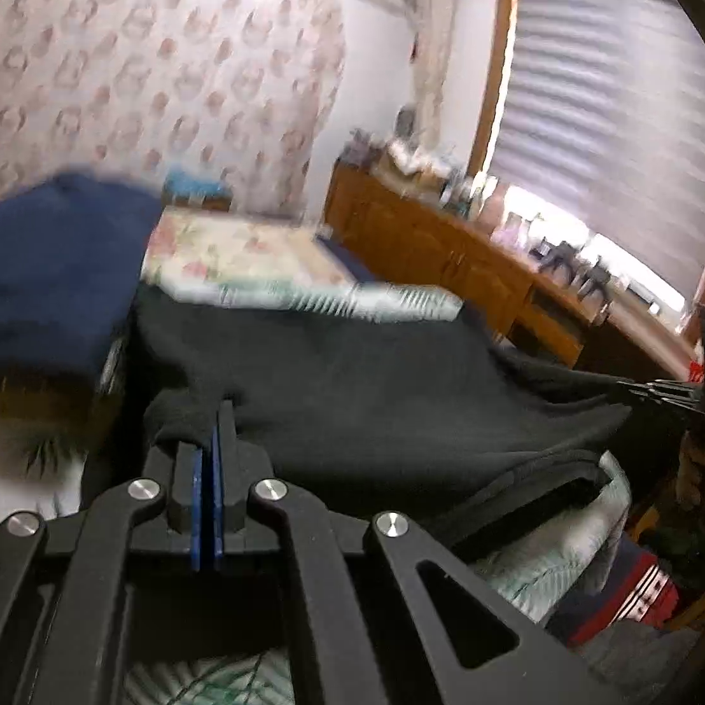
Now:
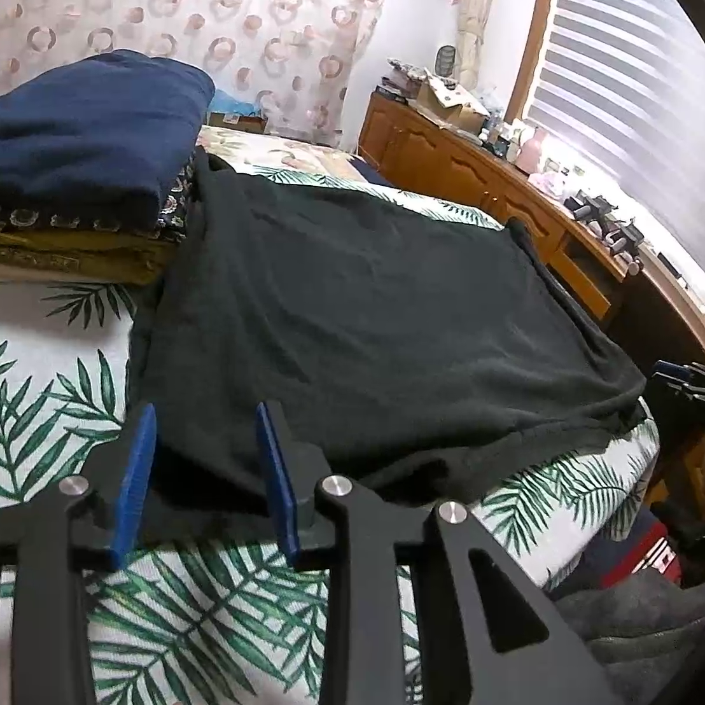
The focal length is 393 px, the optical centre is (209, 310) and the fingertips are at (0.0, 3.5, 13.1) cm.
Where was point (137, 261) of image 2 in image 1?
[82, 418]
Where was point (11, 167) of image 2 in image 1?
out of view
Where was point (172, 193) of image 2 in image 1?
[108, 359]
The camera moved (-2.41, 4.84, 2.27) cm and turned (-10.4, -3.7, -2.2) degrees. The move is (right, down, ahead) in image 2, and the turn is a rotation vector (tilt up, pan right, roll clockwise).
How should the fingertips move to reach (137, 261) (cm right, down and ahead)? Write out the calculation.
Same point in image 1: (82, 418)
Lens distortion: too large to triangulate
Depth ≈ 22.5 cm
Right of the camera = (x - centre x) × depth / focal length = (137 - 209) × 22.5 / 393 = -4.1 cm
Down from the camera = (y - centre y) × depth / focal length = (261 - 310) × 22.5 / 393 = -2.8 cm
Offset = (right, down, depth) - fingertips = (-4.1, -2.8, 22.5) - (0.0, 3.5, 13.1) = (-4.1, -6.3, 9.4) cm
Between the fingers? no
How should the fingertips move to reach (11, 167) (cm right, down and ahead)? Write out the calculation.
Same point in image 1: out of view, so can't triangulate
Depth ≈ 17.1 cm
Right of the camera ≈ -10.0 cm
Down from the camera ≈ -7.3 cm
Offset = (right, down, depth) - fingertips = (-10.0, -7.3, 17.1) - (0.0, 3.5, 13.1) = (-10.0, -10.8, 4.0) cm
Between the fingers? no
